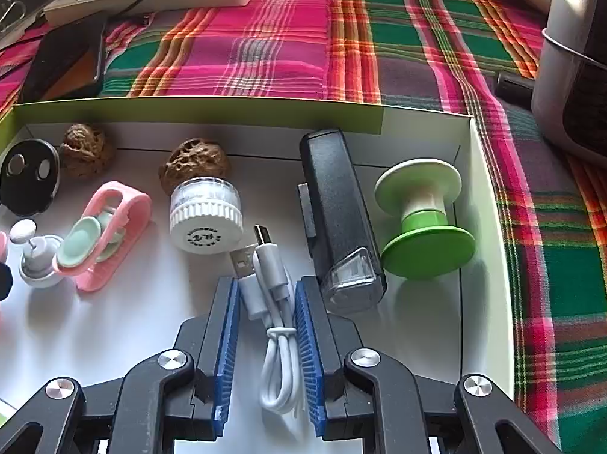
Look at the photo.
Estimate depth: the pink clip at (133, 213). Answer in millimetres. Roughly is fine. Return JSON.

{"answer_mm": 147}

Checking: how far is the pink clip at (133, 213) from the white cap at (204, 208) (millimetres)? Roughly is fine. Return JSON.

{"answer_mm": 39}

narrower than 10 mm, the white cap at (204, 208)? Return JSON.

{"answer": false}

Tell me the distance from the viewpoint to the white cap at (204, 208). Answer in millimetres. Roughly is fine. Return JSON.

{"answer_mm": 126}

